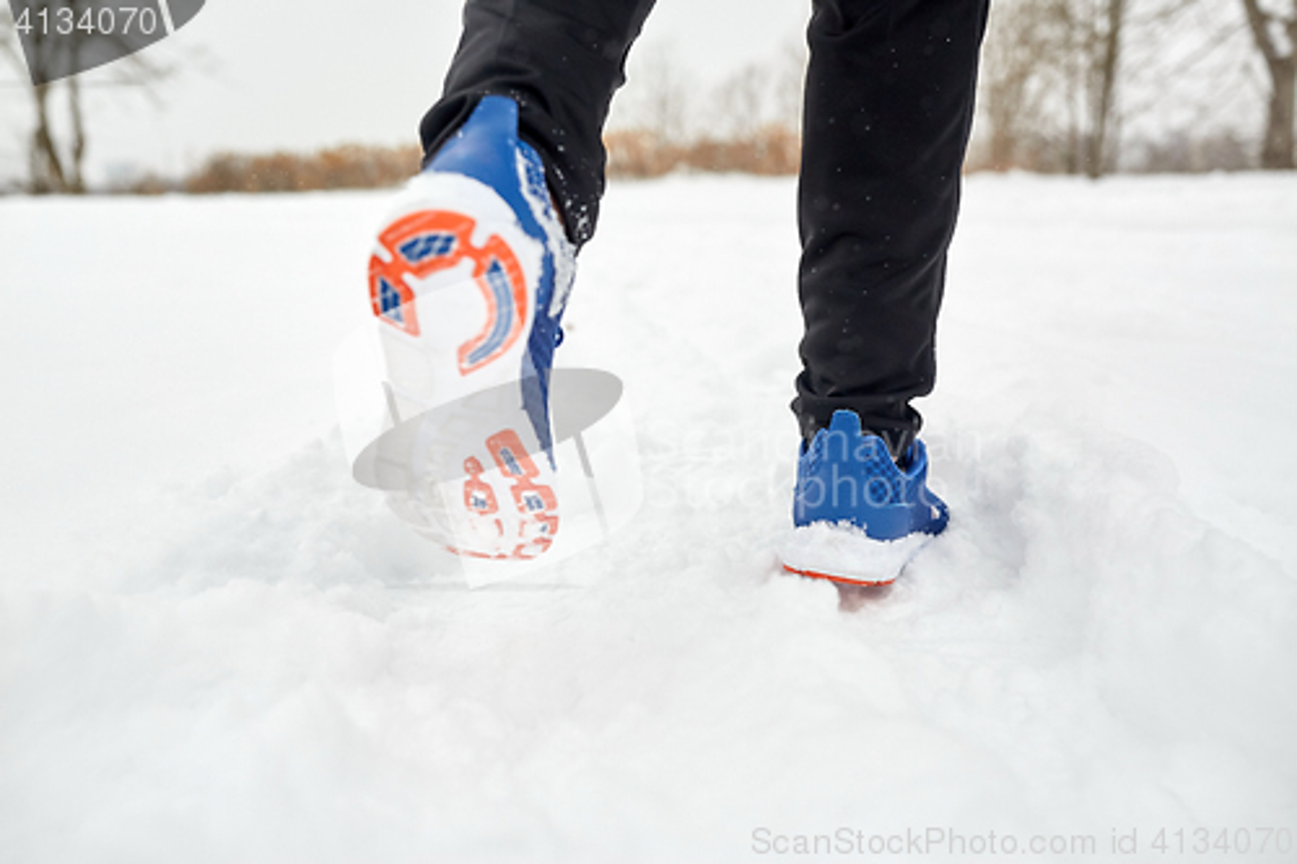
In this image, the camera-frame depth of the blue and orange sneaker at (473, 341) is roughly 51.9 centimeters.
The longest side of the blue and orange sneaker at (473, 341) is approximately 27.0 centimeters.
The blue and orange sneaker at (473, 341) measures 10.8 centimeters across.
